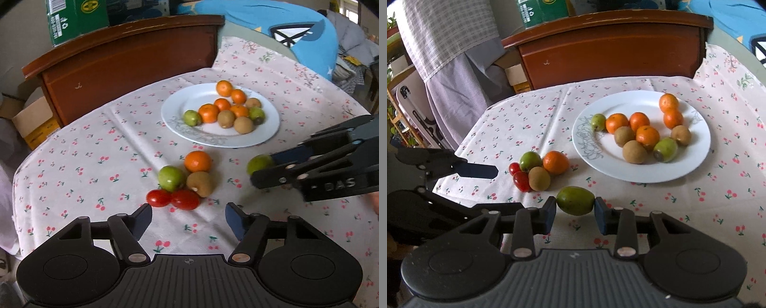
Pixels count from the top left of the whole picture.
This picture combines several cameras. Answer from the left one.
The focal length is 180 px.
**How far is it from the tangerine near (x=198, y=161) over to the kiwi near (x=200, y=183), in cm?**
Somewhere around 2.8 cm.

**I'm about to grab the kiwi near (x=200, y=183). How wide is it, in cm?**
About 3.1 cm, judging by the image.

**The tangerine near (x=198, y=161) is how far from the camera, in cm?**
Somewhere near 20.0 cm.

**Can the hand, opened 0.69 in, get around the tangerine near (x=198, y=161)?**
no

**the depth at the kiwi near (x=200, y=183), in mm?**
Somewhere near 184 mm.

